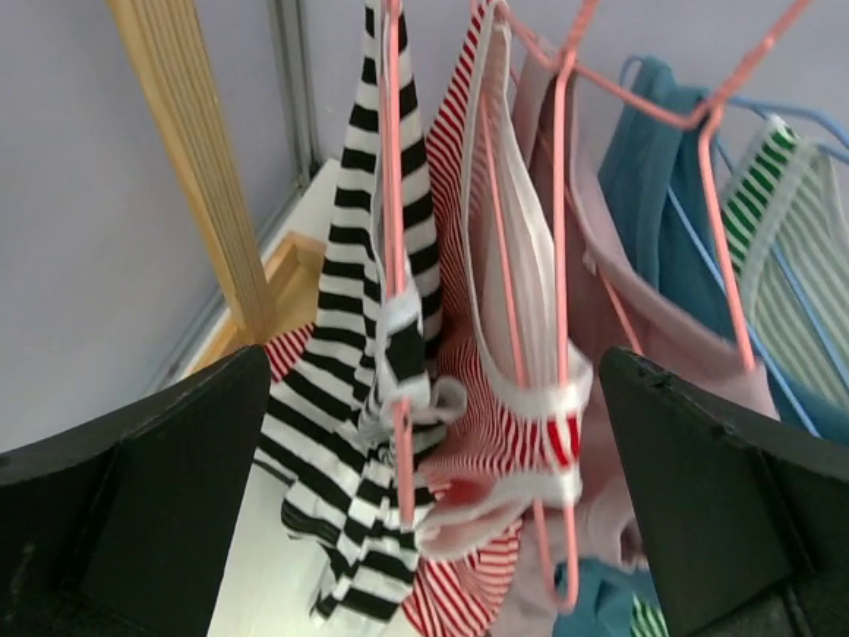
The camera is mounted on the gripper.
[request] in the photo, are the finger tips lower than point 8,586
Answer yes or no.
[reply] no
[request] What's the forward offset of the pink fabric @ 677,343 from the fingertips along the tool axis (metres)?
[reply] 0.077
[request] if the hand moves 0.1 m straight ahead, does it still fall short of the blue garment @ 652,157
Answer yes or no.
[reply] yes
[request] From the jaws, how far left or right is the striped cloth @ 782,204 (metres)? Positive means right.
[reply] 0.206
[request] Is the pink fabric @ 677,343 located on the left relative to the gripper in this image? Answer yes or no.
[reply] no
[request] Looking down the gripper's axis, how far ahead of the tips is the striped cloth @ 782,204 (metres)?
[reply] 0.185
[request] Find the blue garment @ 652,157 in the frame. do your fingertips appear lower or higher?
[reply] lower
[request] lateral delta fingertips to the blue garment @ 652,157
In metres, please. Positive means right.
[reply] 0.130
